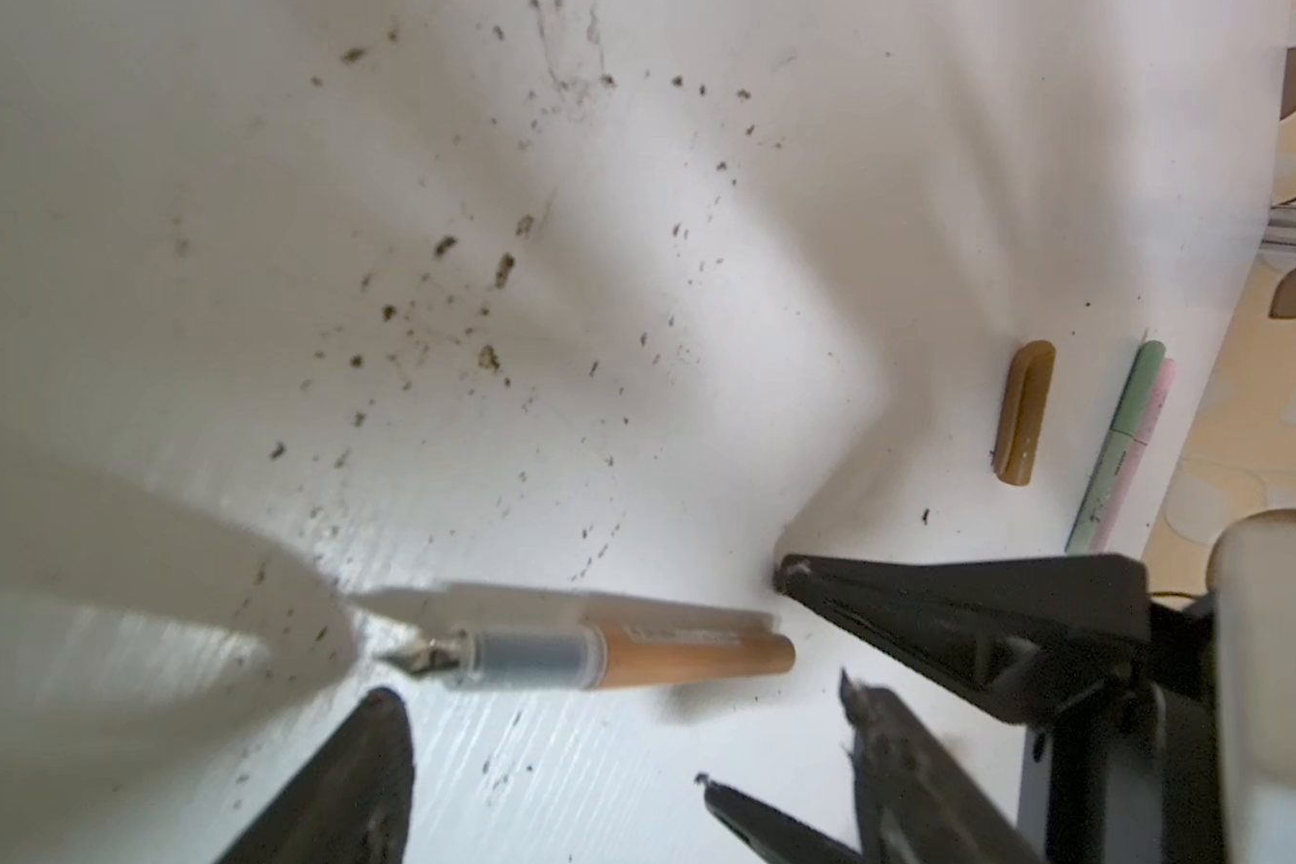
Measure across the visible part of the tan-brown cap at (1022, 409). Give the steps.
True span ≈ 5.9 cm
Edge pixels: (1007, 484), (1037, 341)
Apparent span = √((1037 − 1007)² + (484 − 341)²) = 146 px
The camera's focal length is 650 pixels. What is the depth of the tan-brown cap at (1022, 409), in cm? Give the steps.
Distance = focal length × true span ÷ apparent span = 650 × 5.9 ÷ 146 = 26.3 cm
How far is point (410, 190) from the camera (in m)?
0.089
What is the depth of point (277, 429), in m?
0.086
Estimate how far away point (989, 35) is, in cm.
18.6
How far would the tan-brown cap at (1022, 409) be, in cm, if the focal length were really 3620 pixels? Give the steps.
Distance = focal length × true span ÷ apparent span = 3620 × 5.9 ÷ 146 = 146.3 cm
